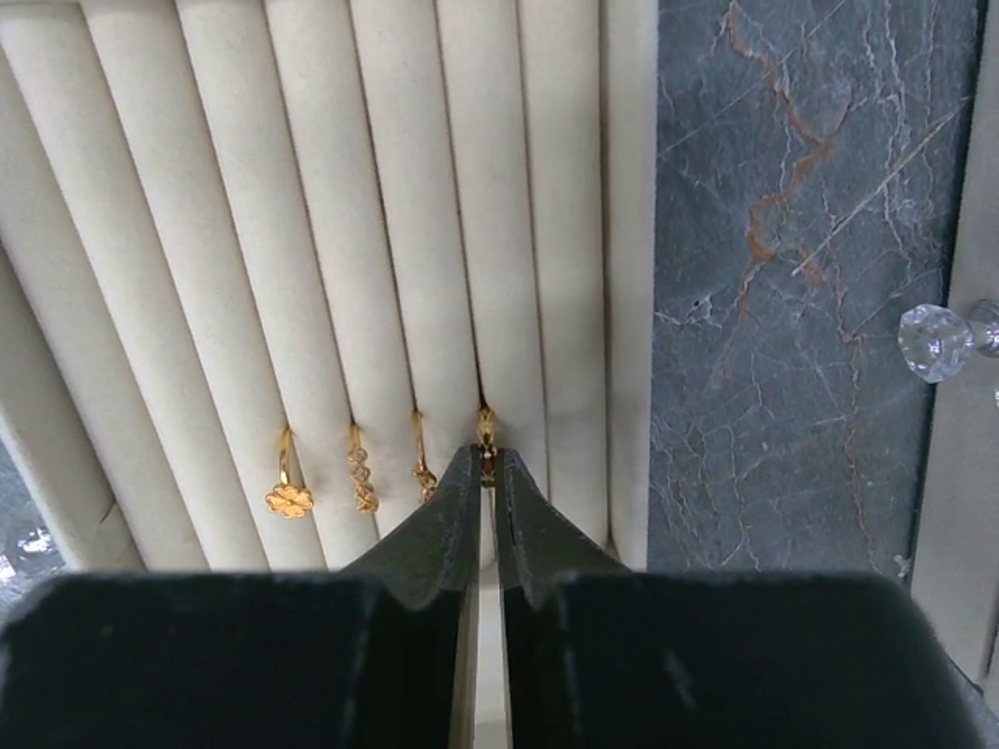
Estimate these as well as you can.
Looking down the gripper's axis, the fingertips are behind the crystal knob located at (938, 339) by 1.7 centimetres.
Compared with the fingertips, the crystal knob located at (938, 339) sits off to the side by 10.6 centimetres right.
